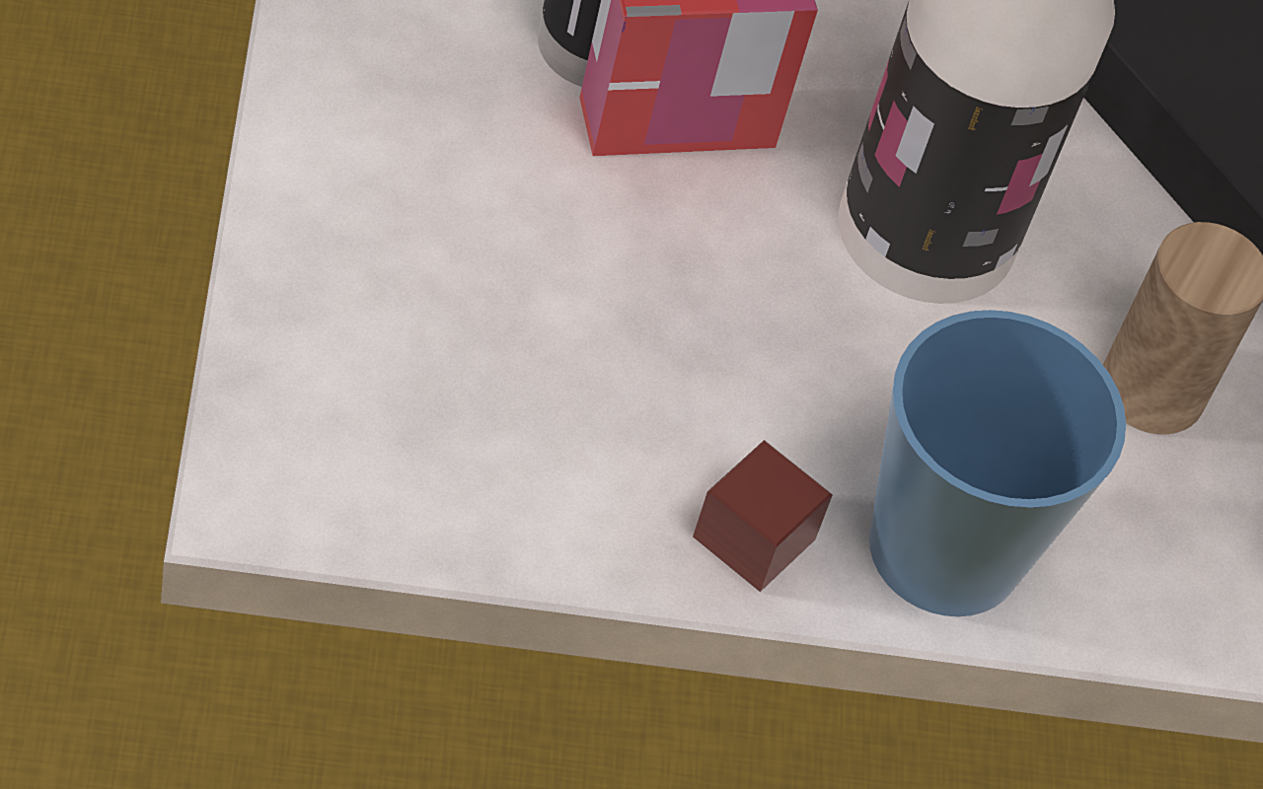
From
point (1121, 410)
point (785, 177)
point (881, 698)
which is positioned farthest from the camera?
point (881, 698)

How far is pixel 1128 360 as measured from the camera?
1105mm

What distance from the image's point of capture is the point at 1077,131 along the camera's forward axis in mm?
1200

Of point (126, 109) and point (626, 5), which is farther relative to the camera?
point (126, 109)

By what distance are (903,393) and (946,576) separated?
0.210ft

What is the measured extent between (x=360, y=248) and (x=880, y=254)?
0.18 m

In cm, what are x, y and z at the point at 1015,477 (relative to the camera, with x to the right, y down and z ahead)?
(13.1, 2.8, 107.6)

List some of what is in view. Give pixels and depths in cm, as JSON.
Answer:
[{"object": "cylinder", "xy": [1185, 325], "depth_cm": 107.3}, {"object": "cube", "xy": [762, 515], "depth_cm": 104.1}]

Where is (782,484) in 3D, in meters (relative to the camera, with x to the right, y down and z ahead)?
(0.050, 0.030, 1.049)

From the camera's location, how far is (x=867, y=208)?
1125 millimetres

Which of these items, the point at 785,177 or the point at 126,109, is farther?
the point at 126,109

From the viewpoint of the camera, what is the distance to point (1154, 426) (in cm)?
111.9

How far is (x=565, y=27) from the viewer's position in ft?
3.79

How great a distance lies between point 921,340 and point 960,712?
0.85m

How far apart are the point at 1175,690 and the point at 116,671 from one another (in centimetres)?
84.8

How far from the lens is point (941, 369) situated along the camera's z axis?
3.422 ft

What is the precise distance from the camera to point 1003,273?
1148mm

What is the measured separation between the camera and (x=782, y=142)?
117.4cm
